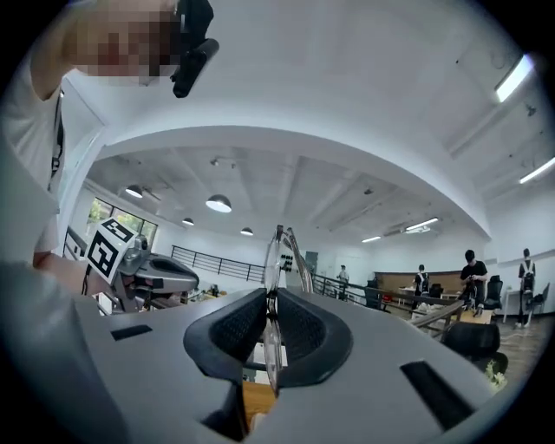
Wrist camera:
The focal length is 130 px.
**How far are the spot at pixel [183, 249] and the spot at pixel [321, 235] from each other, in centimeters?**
Approx. 718.3 cm.

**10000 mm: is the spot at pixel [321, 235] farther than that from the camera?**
No.

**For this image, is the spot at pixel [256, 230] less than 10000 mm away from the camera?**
Yes.

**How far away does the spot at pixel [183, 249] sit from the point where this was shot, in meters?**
Approx. 5.902 m.

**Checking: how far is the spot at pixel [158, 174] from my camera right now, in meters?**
Approx. 3.551 m.

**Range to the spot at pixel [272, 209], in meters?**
Approx. 5.748 m.

